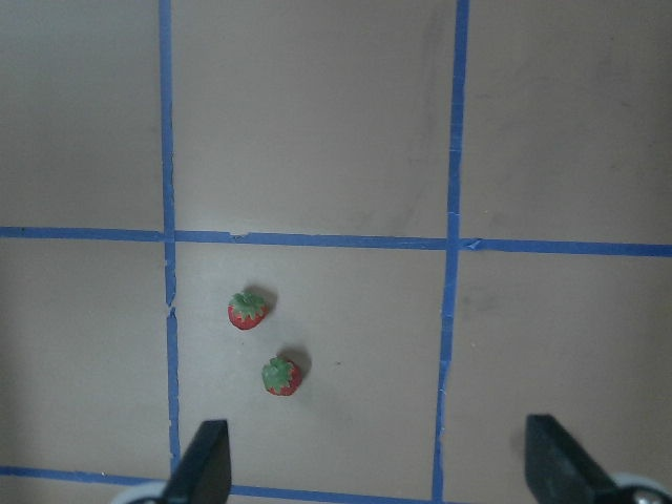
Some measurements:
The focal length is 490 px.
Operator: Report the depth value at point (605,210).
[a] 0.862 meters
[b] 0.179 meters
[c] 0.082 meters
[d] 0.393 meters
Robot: [d] 0.393 meters
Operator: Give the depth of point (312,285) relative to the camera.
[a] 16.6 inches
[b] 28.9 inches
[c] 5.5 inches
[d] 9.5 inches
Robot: [a] 16.6 inches
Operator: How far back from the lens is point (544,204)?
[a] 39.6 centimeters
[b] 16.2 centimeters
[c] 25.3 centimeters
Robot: [a] 39.6 centimeters
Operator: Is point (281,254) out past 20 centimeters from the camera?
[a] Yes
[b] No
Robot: [a] Yes
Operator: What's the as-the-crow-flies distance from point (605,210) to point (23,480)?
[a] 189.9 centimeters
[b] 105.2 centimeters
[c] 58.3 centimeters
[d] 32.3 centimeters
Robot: [c] 58.3 centimeters
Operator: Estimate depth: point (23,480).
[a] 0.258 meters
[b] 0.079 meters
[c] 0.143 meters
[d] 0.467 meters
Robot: [d] 0.467 meters
